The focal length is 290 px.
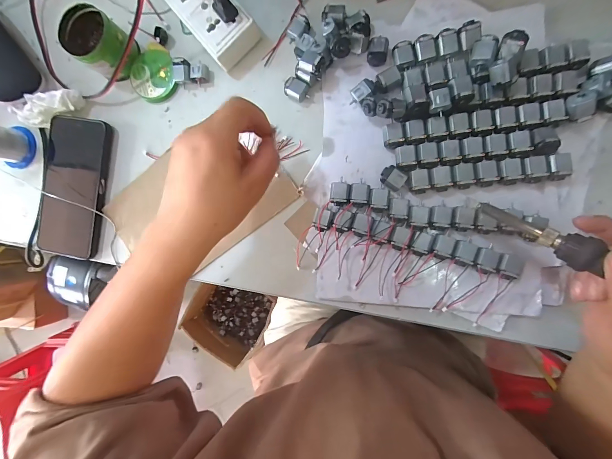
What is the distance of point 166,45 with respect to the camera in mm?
332

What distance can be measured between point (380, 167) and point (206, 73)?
0.219 meters

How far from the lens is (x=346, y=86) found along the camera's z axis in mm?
296

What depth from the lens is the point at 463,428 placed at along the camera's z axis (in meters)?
0.210

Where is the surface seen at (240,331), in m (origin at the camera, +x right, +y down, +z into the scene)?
(-0.227, 0.352, 0.990)

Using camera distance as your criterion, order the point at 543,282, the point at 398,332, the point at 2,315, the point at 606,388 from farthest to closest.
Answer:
the point at 2,315 → the point at 398,332 → the point at 543,282 → the point at 606,388

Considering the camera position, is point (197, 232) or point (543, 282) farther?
point (543, 282)

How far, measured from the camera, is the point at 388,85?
10.88 inches

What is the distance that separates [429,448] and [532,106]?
0.953ft

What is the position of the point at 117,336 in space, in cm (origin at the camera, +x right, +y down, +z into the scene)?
(-14.5, 8.2, 21.9)

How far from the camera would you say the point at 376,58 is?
28.1cm

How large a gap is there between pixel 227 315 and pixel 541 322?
0.890 meters

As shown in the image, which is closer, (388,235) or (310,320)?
(388,235)

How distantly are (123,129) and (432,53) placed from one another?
1.145 ft

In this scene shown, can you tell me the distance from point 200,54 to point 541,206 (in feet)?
1.253

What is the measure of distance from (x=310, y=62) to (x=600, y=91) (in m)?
0.247

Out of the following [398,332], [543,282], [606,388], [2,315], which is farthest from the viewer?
[2,315]

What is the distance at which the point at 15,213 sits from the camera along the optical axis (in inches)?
15.32

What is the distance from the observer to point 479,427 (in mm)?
210

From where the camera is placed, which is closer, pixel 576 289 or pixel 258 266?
pixel 576 289

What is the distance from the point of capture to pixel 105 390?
23.3 cm

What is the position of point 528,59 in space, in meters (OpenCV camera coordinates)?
(0.197, -0.151, 0.254)

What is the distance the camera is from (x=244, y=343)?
100.8cm
